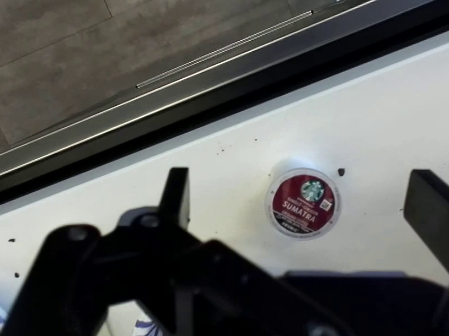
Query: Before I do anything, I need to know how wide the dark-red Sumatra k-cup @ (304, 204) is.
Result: around 48 millimeters
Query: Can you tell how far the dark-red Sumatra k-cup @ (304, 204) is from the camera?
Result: around 257 millimeters
